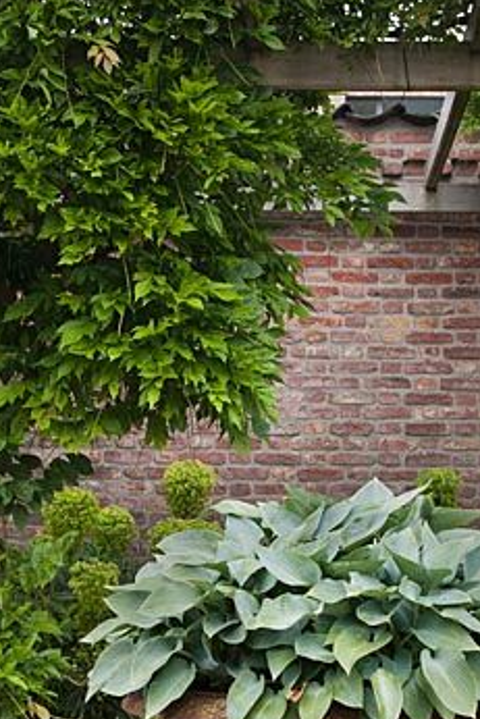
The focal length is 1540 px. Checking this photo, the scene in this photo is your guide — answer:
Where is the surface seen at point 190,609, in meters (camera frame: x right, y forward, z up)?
(-0.10, 3.19, -0.52)

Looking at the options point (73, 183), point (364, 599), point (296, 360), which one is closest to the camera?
point (364, 599)

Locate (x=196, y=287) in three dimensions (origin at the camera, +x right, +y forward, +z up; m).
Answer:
(-0.12, 4.23, 0.19)

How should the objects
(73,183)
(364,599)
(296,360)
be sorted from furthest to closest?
1. (296,360)
2. (73,183)
3. (364,599)

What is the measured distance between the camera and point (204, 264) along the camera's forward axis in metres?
4.46

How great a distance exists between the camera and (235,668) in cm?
309

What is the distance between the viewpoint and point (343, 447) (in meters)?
7.47

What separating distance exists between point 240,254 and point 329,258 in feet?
9.64

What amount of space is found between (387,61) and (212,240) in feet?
3.01

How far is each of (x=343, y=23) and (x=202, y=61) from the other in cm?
51

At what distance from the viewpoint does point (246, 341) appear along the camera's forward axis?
4.38 meters

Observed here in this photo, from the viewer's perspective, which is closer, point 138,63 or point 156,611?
point 156,611

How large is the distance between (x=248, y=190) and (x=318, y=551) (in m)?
1.70

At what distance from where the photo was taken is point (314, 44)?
4.81 metres

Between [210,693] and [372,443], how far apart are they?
174 inches

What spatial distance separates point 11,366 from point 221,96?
3.24ft

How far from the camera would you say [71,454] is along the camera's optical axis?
4.70 m

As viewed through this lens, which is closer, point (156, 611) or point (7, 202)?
point (156, 611)

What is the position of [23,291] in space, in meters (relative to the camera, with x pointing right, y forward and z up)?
(-0.67, 4.83, 0.21)

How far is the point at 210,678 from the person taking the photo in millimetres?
3134

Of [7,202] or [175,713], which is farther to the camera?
[7,202]

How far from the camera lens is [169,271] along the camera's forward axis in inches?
171

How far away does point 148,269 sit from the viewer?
4.29 metres
